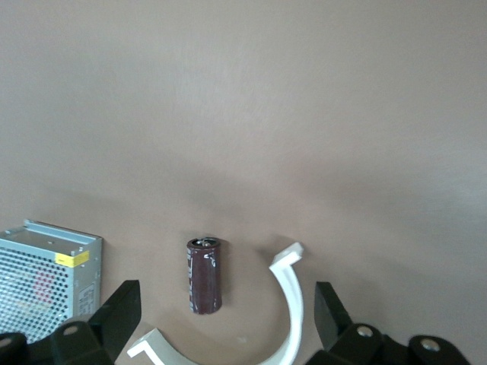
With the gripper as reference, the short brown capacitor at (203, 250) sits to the left.
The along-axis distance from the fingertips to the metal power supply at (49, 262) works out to 10.7 centimeters.
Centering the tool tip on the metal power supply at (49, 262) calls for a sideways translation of 17.3 centimeters to the left.
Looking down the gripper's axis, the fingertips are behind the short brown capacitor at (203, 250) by 8.9 centimeters.
